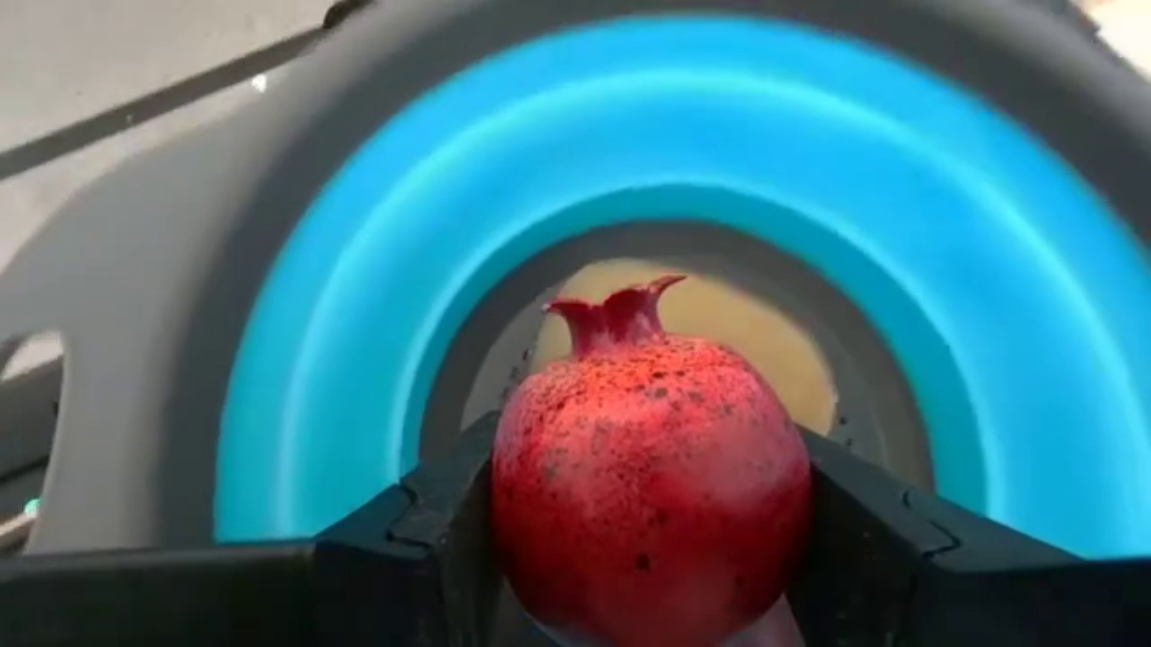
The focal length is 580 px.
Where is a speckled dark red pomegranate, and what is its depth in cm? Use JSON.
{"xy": [648, 469], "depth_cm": 6.8}
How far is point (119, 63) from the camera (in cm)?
138.2
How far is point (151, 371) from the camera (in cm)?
7.9
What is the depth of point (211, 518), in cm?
8.3
